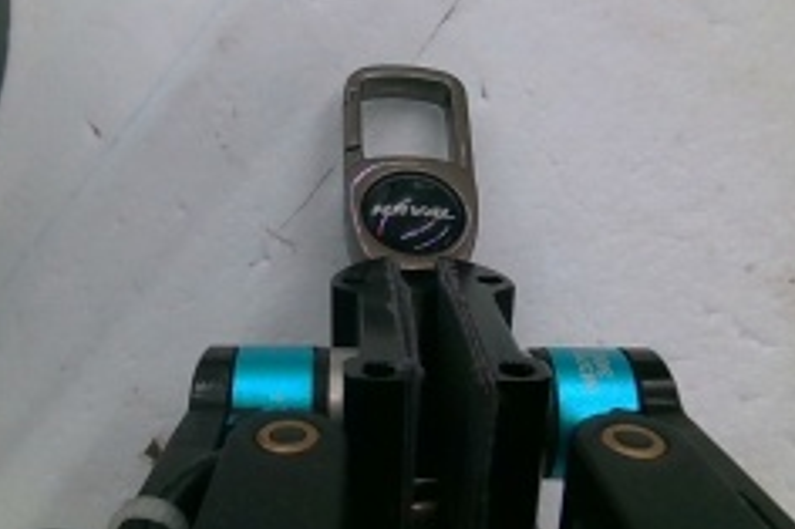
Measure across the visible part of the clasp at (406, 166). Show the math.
Real size ≈ 1.7 cm
Edges: (345, 166), (469, 166)
Size in pixels = 469 − 345 = 124 px
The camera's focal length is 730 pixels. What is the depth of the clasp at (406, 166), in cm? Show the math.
Distance from the camera = focal length × real size / size in pixels = 730 × 1.7 / 124 = 10.0 cm
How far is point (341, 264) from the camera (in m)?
0.127
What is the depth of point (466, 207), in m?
0.101
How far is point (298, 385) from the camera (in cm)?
8.4
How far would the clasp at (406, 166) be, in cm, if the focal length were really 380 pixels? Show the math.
Distance from the camera = focal length × real size / size in pixels = 380 × 1.7 / 124 = 5.2 cm
